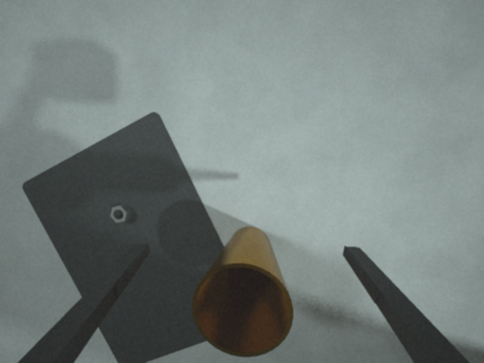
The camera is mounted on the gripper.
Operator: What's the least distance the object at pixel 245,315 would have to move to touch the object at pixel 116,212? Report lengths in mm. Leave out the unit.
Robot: 128
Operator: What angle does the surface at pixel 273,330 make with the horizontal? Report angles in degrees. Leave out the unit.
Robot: 84
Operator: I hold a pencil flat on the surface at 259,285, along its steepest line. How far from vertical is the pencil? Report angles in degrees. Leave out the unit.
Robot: 6
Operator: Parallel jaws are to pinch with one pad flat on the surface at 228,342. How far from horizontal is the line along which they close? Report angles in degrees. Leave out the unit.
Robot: 6
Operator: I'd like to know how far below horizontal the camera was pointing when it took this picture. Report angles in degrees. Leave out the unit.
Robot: 81
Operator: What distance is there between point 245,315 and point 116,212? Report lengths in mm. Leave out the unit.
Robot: 193
